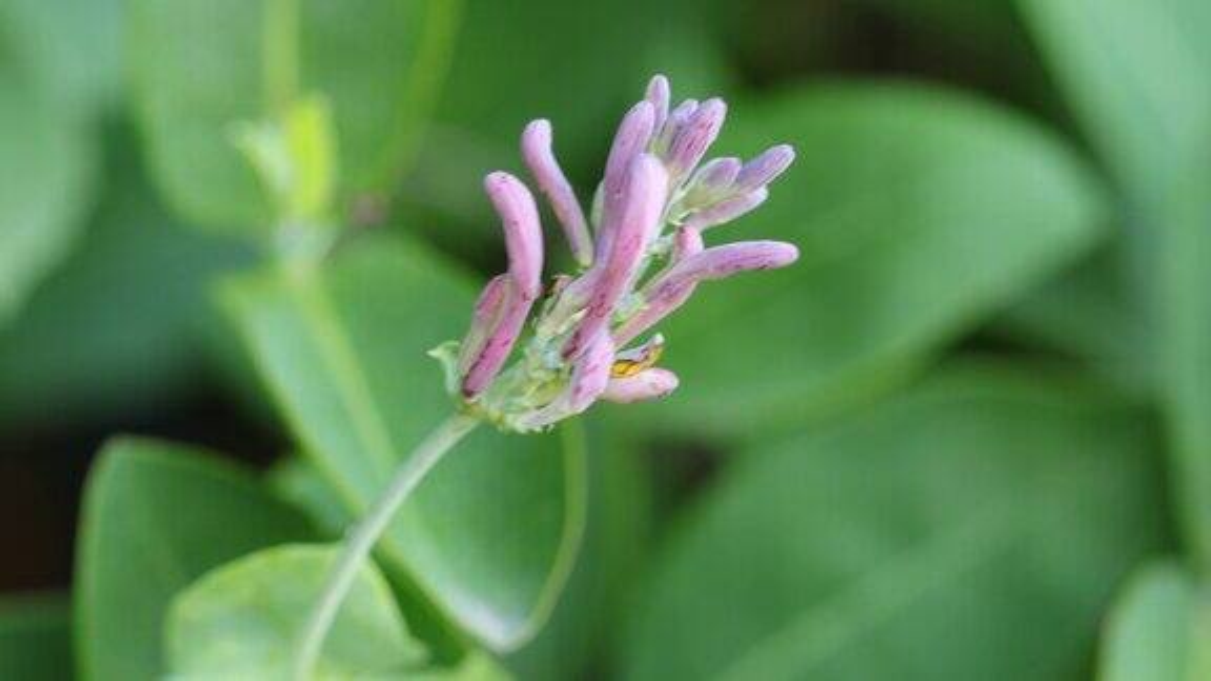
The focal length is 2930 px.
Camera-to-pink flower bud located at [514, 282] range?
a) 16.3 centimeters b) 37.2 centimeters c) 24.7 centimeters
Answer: a
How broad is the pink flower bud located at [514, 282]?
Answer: 0.3 centimeters
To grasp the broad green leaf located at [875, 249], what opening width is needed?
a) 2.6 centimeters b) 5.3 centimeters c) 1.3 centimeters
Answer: a
